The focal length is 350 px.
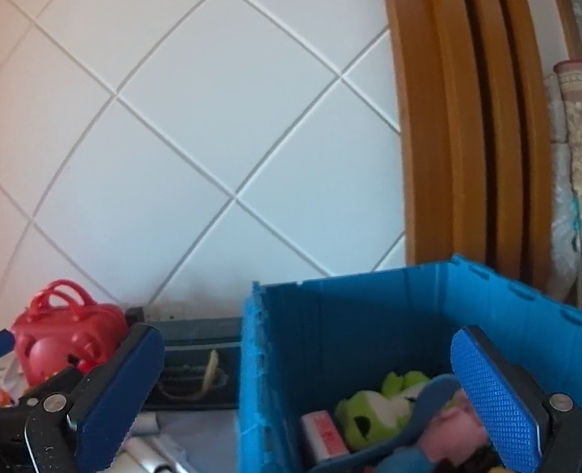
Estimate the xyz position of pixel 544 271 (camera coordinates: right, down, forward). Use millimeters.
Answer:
(788, 117, 886)

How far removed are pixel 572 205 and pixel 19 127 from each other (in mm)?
1698

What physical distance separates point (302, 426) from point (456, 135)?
0.739m

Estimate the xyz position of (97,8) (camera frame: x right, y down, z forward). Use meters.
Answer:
(-0.552, -0.627, 0.717)

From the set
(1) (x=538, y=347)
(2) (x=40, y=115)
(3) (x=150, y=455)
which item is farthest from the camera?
(2) (x=40, y=115)

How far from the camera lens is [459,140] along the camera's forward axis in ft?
2.547

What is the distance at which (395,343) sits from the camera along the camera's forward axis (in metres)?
0.642

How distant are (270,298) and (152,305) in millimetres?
444

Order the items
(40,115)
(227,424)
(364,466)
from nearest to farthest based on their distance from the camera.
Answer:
(364,466) < (227,424) < (40,115)

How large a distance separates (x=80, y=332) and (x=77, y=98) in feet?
1.960

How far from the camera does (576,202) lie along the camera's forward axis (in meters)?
0.864

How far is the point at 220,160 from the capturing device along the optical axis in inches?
33.49

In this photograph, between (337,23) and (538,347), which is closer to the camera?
(538,347)

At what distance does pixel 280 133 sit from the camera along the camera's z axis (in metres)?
0.859

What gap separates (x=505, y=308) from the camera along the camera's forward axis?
1.529 feet

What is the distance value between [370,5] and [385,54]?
0.519ft

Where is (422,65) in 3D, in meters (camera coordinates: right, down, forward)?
(0.326, -0.430, 0.764)

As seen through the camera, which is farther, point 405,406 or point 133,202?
point 133,202

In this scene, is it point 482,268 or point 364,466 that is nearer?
point 364,466

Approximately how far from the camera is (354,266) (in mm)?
947

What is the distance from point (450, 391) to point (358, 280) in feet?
0.931

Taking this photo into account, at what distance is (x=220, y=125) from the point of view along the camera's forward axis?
2.742 ft

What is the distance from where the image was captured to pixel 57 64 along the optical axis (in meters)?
0.730
